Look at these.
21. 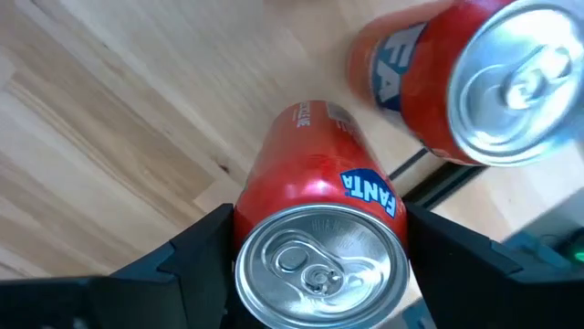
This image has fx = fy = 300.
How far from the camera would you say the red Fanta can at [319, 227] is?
Approximately 82 mm.
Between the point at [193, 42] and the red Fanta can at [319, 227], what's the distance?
Approximately 185 mm.
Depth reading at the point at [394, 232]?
Approximately 82 mm.
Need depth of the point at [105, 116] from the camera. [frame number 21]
Approximately 250 mm.
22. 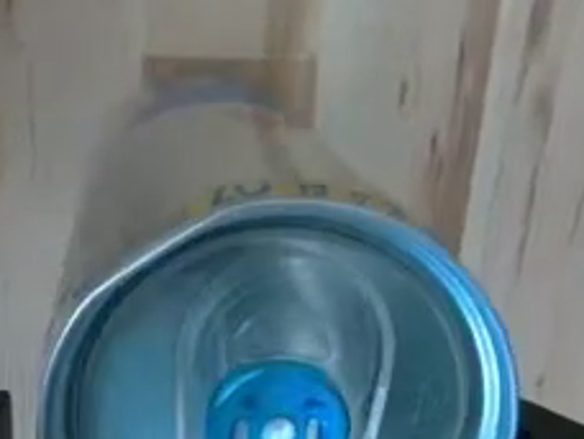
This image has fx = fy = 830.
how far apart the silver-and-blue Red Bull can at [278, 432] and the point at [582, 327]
Approximately 181 mm.
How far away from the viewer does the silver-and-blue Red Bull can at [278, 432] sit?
Approximately 88 mm.
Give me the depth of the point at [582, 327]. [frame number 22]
Approximately 249 mm.
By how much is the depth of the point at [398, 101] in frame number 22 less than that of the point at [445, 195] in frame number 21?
64 mm.
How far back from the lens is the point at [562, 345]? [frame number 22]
Approximately 249 mm.
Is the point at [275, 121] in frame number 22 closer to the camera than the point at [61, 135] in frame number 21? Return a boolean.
True
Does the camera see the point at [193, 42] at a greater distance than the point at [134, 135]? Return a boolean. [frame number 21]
False
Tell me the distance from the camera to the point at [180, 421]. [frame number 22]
Approximately 88 mm.
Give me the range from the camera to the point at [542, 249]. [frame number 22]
Approximately 240 mm.
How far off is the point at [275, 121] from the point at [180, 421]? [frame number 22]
Approximately 135 mm.
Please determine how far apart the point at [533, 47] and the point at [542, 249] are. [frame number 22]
Approximately 54 mm.
